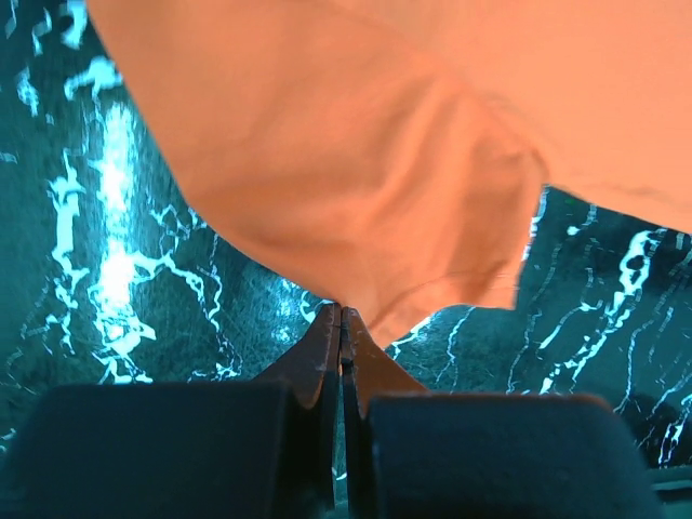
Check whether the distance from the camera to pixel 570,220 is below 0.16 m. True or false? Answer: false
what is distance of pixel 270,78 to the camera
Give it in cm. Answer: 16.9 cm
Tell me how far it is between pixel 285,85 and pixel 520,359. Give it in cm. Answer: 21.5 cm
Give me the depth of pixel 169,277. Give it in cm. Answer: 18.9 cm
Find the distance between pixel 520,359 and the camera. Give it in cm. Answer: 27.0 cm
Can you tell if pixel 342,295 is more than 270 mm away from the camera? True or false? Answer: false
